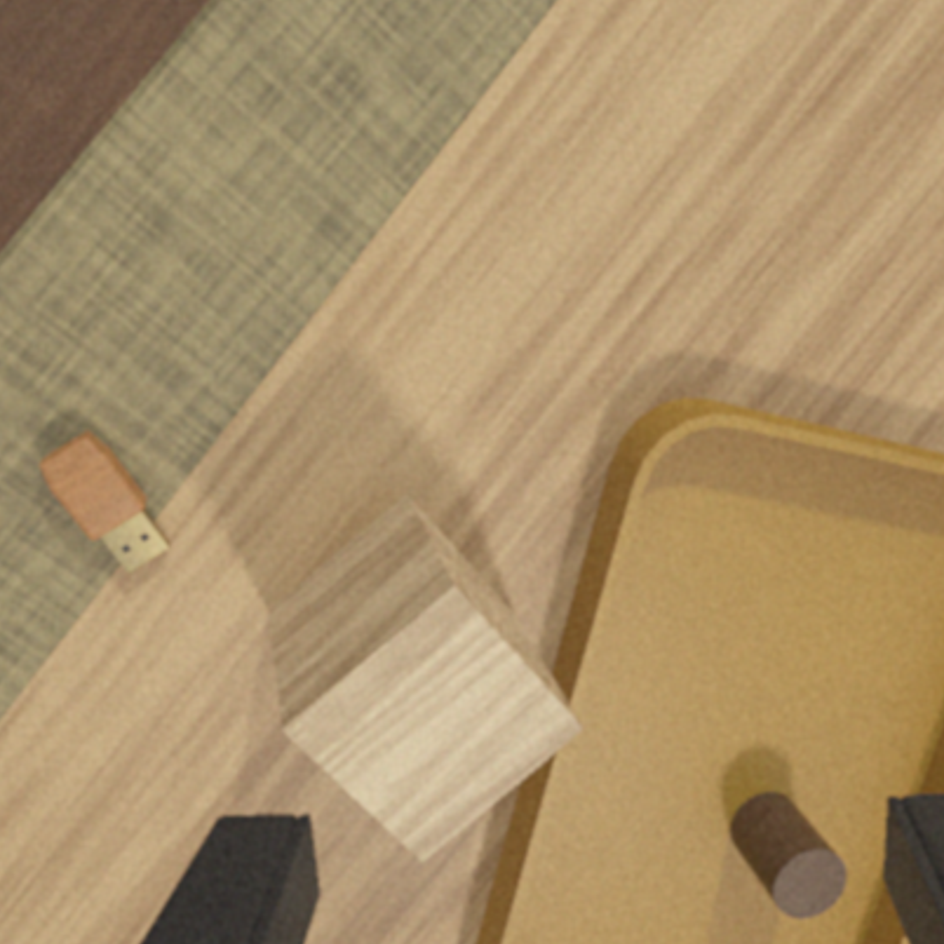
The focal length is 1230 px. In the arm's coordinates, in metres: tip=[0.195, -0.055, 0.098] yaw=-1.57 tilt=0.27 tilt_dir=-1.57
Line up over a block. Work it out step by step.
Block: pixel (414, 682)
Spot straight below the gripper: (382, 435)
Gap right in the picture ~ -0.006 m (as if seen from straight overhead; perspective puts the point's pixel right of the landing spot)
Gap up in the picture ~ -0.038 m
Picture right, in the arm's axes = (cos(yaw), sin(yaw)) = (cos(-1.57), sin(-1.57)) = (0.001, -1.000)
Picture up, in the arm's axes = (-sin(yaw), cos(yaw)) = (1.000, 0.001)
Move = gap right * picture right + gap up * picture up = -0.006 * (0.001, -1.000) + (-0.038) * (1.000, 0.001) = (-0.038, 0.006) m
New position = tip + move = (0.195, -0.055) + (-0.038, 0.006) = (0.157, -0.049) m
Length of the move = sqrt((-0.038)**2 + 0.006**2) = 0.038 m
Lined up to begin with (within 0.02 m)? 0.038 >= 0.02, so no
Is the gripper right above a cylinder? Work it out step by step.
Cylinder: pixel (787, 855)
Spot straight below the gripper: (382, 435)
Gap right in the picture ~ 0.101 m
Gap up in the picture ~ -0.127 m
Picture right, in the arm's axes = (cos(yaw), sin(yaw)) = (cos(-1.57), sin(-1.57)) = (0.001, -1.000)
Picture up, in the arm's axes = (-sin(yaw), cos(yaw)) = (1.000, 0.001)
Move = gap right * picture right + gap up * picture up = 0.101 * (0.001, -1.000) + (-0.127) * (1.000, 0.001) = (-0.127, -0.101) m
New position = tip + move = (0.195, -0.055) + (-0.127, -0.101) = (0.068, -0.156) m
Length of the move = sqrt((-0.127)**2 + (-0.101)**2) = 0.162 m
Lined up (within 0.02 m)? 0.162 >= 0.02, so no
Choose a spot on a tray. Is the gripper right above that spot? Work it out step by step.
Tray: pixel (731, 696)
Spot straight below the gripper: (382, 435)
Gap right in the picture ~ 0.096 m
Gap up in the picture ~ -0.090 m
Picture right, in the arm's axes = (cos(yaw), sin(yaw)) = (cos(-1.57), sin(-1.57)) = (0.001, -1.000)
Picture up, in the arm's axes = (-sin(yaw), cos(yaw)) = (1.000, 0.001)
Move = gap right * picture right + gap up * picture up = 0.096 * (0.001, -1.000) + (-0.090) * (1.000, 0.001) = (-0.090, -0.096) m
New position = tip + move = (0.195, -0.055) + (-0.090, -0.096) = (0.105, -0.151) m
Length of the move = sqrt((-0.090)**2 + (-0.096)**2) = 0.132 m
Lined up (within 0.02 m)? 0.132 >= 0.02, so no
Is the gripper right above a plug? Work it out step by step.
Plug: pixel (104, 499)
Spot straight below the gripper: (382, 435)
Gap right in the picture ~ -0.069 m
Gap up in the picture ~ -0.006 m
Picture right, in the arm's axes = (cos(yaw), sin(yaw)) = (cos(-1.57), sin(-1.57)) = (0.001, -1.000)
Picture up, in the arm's axes = (-sin(yaw), cos(yaw)) = (1.000, 0.001)
Move = gap right * picture right + gap up * picture up = -0.069 * (0.001, -1.000) + (-0.006) * (1.000, 0.001) = (-0.006, 0.069) m
New position = tip + move = (0.195, -0.055) + (-0.006, 0.069) = (0.189, 0.014) m
Length of the move = sqrt((-0.006)**2 + 0.069**2) = 0.069 m
Lined up (within 0.02 m)? 0.069 >= 0.02, so no
